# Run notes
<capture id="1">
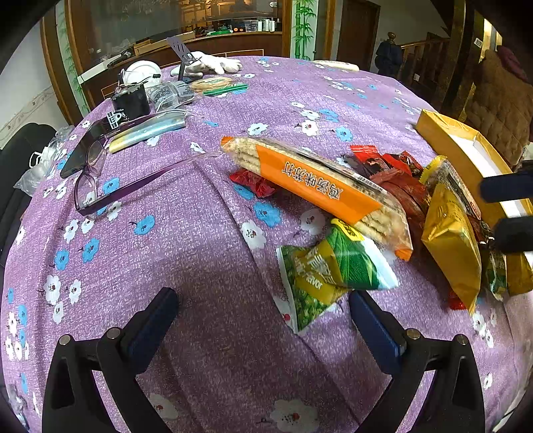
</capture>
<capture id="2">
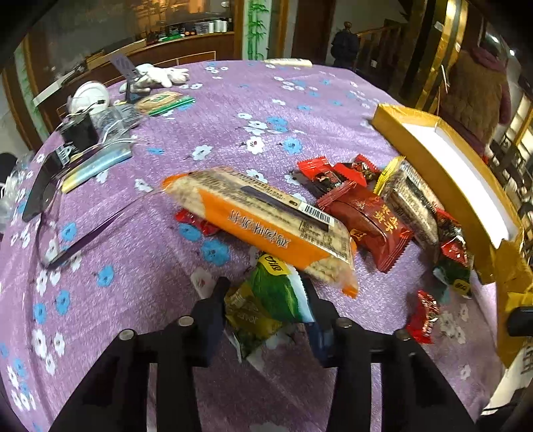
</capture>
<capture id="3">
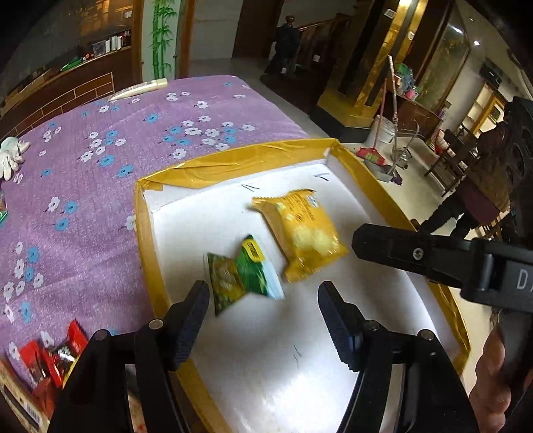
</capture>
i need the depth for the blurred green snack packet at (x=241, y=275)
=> 133 millimeters
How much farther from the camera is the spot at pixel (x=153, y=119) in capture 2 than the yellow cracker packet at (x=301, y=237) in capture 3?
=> 80 millimeters
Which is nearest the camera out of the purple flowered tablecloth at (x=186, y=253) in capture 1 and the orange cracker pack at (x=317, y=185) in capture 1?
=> the orange cracker pack
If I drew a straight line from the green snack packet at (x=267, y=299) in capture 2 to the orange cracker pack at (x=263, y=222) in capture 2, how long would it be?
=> 37 millimeters
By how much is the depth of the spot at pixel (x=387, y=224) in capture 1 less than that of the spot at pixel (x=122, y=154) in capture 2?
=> 101 millimeters
